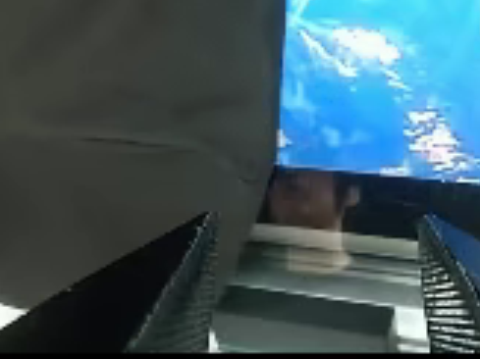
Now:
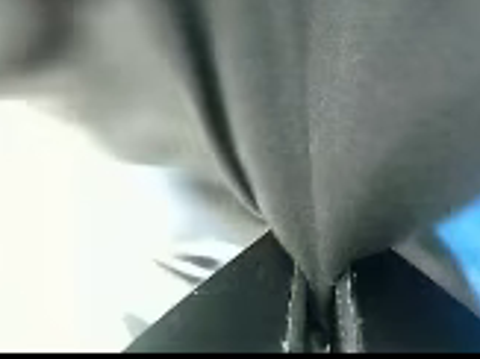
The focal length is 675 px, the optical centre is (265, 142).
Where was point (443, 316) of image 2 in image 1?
on the gripper
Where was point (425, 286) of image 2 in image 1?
on the gripper
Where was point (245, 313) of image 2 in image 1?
on the gripper
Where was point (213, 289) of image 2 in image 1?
on the gripper
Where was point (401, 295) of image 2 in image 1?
on the gripper
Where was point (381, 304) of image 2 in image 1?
on the gripper
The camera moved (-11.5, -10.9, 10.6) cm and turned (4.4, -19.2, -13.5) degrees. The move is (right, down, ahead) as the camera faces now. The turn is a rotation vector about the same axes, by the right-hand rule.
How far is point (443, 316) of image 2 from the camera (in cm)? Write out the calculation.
In image 1: it moves with the camera, so can't triangulate
Estimated depth: about 11.5 cm
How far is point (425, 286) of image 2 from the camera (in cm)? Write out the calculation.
In image 1: it moves with the camera, so can't triangulate
Estimated depth: about 12.8 cm
